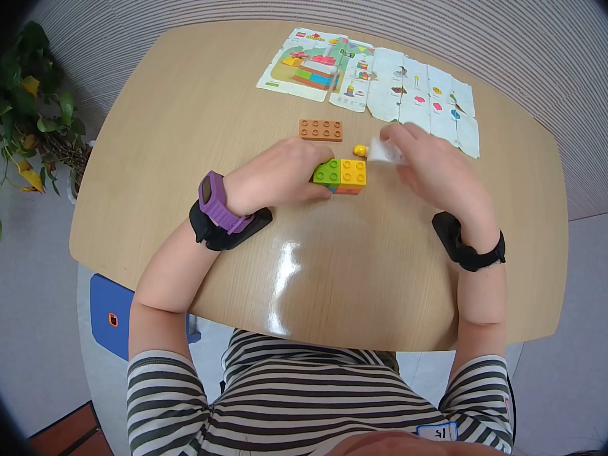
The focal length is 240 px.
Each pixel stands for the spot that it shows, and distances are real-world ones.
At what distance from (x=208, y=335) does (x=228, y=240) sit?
1003 mm

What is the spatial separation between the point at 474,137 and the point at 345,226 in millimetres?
318

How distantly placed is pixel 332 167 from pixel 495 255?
21.2 centimetres

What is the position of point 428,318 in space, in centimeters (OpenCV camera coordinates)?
(18.6, 13.6, 29.6)

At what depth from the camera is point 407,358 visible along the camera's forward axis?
38.44 inches

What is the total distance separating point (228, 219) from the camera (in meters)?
0.20

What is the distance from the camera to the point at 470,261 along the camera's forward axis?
0.682 ft

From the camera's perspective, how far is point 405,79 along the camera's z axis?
0.34 meters

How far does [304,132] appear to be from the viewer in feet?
1.03

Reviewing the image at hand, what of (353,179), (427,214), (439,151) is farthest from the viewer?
(427,214)

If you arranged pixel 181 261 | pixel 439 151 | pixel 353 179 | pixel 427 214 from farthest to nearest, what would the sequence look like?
pixel 427 214 > pixel 353 179 > pixel 181 261 > pixel 439 151

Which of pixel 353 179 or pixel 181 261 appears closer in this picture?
pixel 181 261

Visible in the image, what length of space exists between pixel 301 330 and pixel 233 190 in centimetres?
20.3

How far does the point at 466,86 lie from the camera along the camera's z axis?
1.133ft

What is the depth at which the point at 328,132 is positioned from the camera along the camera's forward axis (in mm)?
315

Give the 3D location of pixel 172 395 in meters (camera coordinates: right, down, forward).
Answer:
(-0.120, 0.148, 0.143)

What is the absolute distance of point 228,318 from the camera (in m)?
0.29

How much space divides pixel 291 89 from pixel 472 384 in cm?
48.8

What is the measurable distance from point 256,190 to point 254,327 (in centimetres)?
19.0

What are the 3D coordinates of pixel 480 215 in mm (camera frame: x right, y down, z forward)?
(162, -12, 171)

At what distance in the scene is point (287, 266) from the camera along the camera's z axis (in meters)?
0.30
